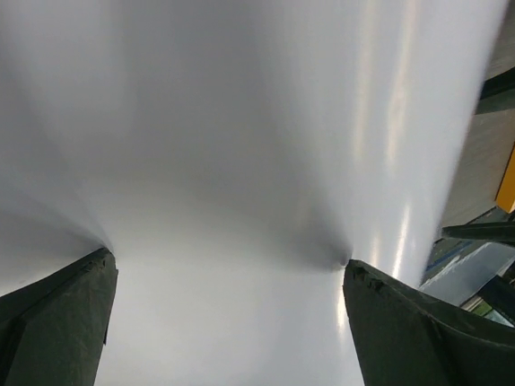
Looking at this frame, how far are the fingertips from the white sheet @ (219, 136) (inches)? 1.9
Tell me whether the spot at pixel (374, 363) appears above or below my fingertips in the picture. below
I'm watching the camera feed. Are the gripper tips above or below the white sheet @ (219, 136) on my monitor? below
